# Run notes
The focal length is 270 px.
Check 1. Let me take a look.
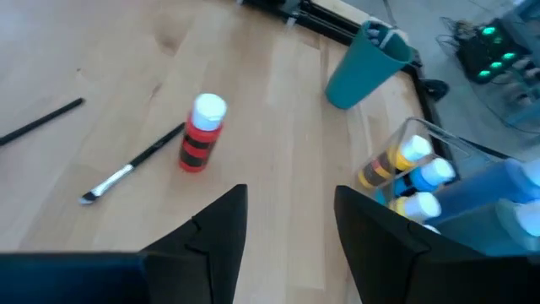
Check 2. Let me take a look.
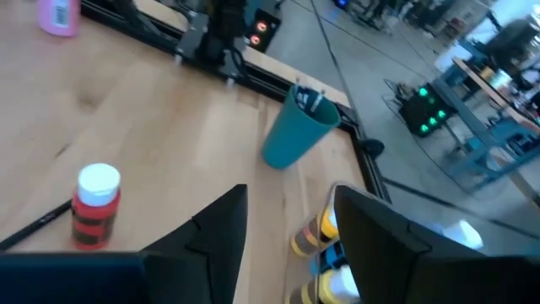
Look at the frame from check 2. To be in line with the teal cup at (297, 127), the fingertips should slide 3cm right.
